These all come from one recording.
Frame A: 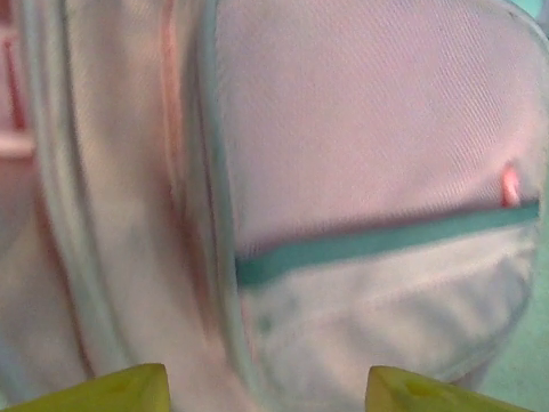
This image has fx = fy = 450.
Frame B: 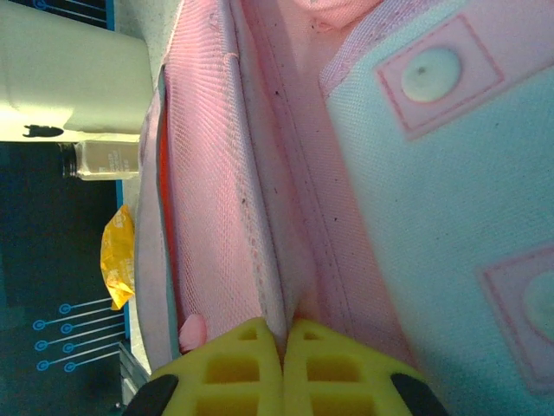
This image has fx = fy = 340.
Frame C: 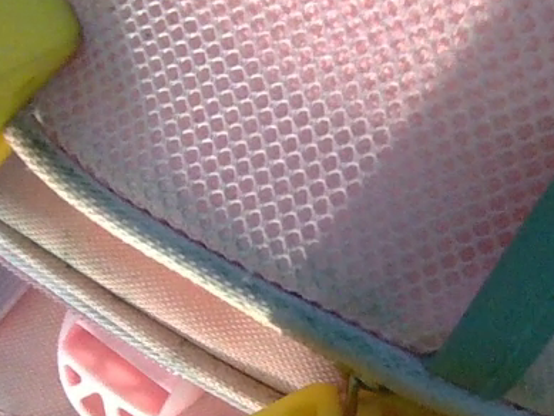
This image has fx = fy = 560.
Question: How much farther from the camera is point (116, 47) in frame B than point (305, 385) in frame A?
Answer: 27.1 cm

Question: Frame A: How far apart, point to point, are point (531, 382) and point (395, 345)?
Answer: 41.3 cm

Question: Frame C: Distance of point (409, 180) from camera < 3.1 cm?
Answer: no

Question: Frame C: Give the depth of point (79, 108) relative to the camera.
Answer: 8.8 cm

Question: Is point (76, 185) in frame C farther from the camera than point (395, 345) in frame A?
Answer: no

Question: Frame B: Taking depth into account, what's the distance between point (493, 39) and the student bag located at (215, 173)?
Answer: 8.1 cm

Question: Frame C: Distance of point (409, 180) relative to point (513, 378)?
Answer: 2.9 cm

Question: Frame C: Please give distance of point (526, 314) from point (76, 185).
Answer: 6.6 cm

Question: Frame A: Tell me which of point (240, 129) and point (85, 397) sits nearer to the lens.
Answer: point (85, 397)

